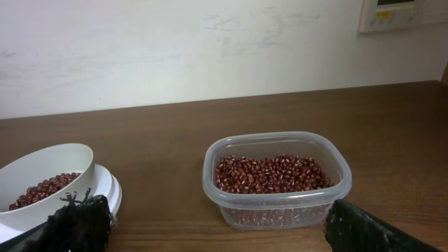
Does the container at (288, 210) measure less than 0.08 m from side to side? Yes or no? No.
